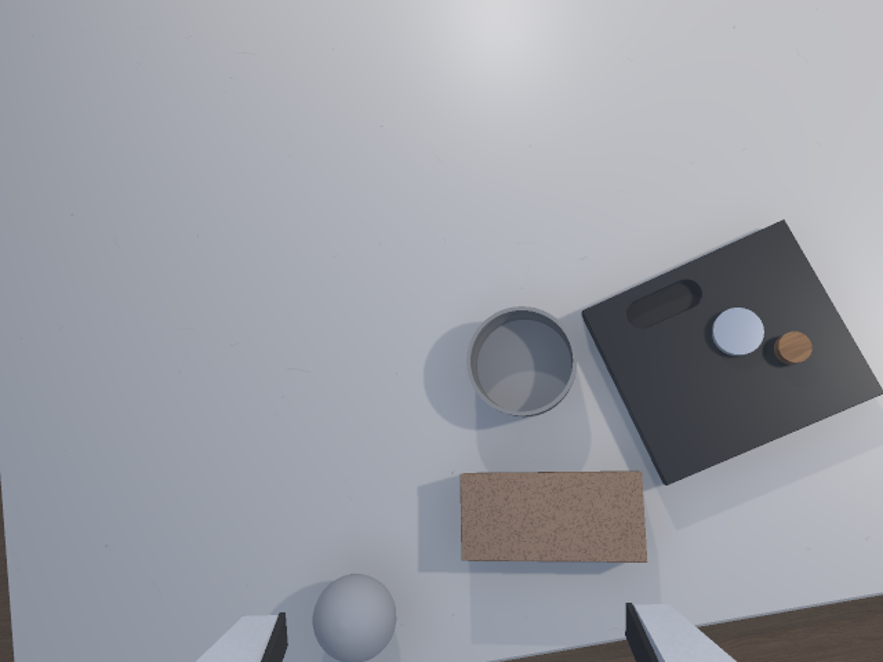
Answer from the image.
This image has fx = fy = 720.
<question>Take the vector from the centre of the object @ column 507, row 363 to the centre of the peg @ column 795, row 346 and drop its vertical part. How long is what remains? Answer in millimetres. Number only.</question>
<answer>178</answer>
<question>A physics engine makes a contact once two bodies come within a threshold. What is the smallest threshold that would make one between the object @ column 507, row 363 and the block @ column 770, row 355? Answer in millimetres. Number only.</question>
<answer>16</answer>
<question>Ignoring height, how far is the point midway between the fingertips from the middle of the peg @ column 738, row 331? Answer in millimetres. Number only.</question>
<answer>178</answer>
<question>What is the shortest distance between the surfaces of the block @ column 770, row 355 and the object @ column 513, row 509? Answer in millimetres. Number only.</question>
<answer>12</answer>
